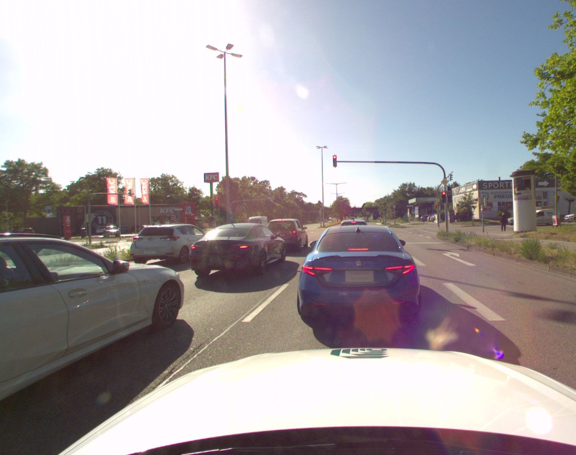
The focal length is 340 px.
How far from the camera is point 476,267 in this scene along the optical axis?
9534mm

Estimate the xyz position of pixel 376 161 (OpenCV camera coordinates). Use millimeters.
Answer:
(6439, -4678, 23924)

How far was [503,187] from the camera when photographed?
48.9 m

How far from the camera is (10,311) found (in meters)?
3.22

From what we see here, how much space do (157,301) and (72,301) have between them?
4.95ft

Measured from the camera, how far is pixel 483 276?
8.14 meters

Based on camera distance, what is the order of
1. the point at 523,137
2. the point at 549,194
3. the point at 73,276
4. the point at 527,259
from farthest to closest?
the point at 549,194, the point at 523,137, the point at 527,259, the point at 73,276

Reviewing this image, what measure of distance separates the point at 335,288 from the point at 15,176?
4013 inches

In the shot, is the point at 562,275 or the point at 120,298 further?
the point at 562,275

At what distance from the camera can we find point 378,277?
4.56 metres

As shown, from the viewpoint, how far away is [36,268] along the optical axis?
3.59 metres

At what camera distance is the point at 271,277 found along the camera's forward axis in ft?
31.1

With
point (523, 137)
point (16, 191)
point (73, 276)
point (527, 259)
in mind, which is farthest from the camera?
point (16, 191)

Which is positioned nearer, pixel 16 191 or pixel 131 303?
pixel 131 303

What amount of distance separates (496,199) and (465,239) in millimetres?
38913

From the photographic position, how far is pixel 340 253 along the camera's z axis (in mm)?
4839

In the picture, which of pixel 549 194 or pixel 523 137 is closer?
pixel 523 137

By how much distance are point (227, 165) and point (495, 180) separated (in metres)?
43.1

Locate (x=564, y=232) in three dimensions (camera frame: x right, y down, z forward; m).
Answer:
(14.06, 0.29, 15.21)

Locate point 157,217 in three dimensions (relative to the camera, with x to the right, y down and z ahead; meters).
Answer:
(-26.27, -2.32, 79.47)

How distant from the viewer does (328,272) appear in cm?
471

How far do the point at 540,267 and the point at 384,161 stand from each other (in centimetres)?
1587

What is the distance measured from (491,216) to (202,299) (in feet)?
178
